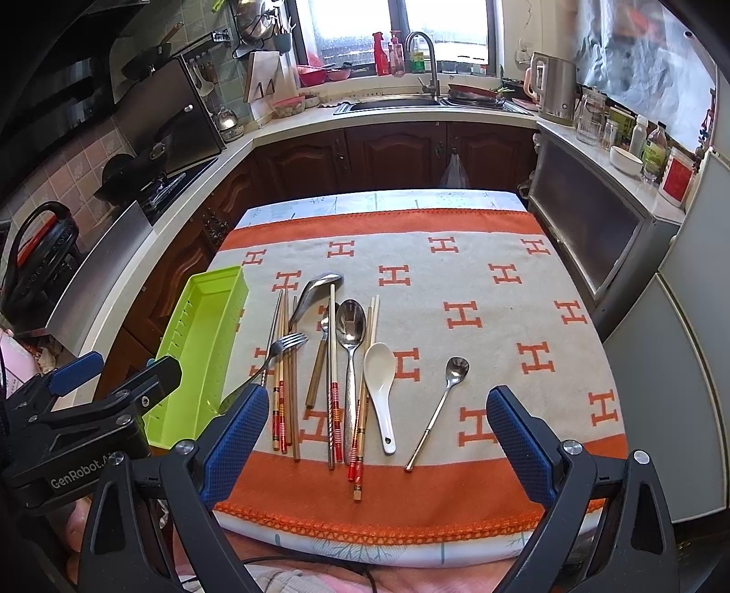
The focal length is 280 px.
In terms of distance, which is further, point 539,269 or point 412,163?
point 412,163

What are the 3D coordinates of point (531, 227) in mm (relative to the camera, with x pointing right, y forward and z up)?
(305, 477, 170)

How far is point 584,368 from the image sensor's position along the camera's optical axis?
293 millimetres

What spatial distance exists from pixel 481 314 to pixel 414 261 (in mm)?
140

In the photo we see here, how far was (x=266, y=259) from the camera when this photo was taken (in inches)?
19.22

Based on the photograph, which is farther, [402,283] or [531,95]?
[531,95]

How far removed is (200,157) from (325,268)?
2.809ft

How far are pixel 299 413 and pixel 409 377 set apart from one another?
0.137m

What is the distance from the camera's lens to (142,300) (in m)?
0.424

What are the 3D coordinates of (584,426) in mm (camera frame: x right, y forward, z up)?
(247, 247, -135)

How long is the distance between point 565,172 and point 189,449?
41.49 inches

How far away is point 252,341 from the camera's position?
1.235 feet

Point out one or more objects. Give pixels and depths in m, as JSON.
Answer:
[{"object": "white ceramic spoon", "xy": [381, 388], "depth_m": 0.315}, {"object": "small metal spoon", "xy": [437, 405], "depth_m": 0.295}]

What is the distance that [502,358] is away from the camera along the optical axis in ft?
1.055

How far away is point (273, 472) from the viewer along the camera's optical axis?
261 mm

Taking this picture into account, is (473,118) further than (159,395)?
Yes

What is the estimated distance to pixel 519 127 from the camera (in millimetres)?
781

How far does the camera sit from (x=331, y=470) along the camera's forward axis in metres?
0.261
